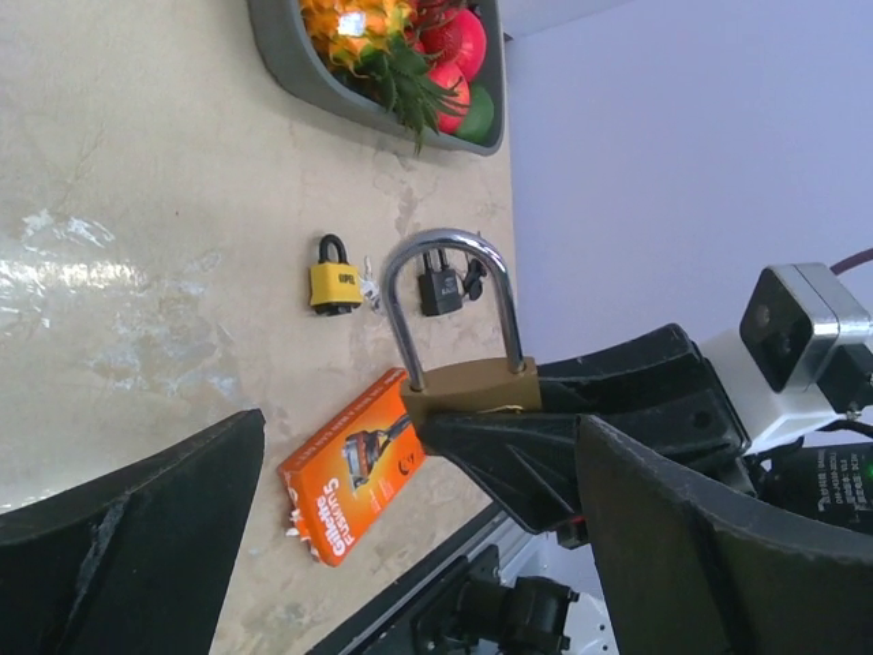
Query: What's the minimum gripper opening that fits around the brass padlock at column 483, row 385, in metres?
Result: 0.046 metres
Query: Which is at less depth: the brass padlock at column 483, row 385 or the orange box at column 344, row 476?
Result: The brass padlock
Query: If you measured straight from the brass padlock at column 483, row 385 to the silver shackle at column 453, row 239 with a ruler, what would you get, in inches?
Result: 2.6 inches
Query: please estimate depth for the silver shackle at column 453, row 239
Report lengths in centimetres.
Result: 17.7 centimetres
